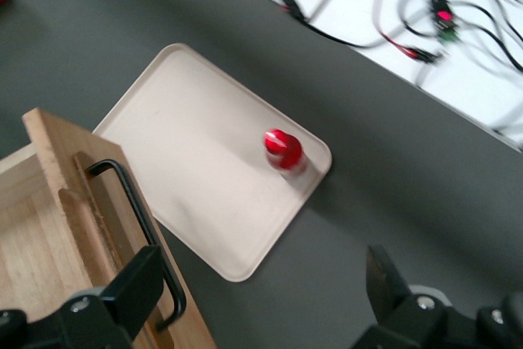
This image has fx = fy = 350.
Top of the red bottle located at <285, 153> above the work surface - 0.182 meters
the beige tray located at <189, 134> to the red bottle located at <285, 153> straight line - 0.254 meters
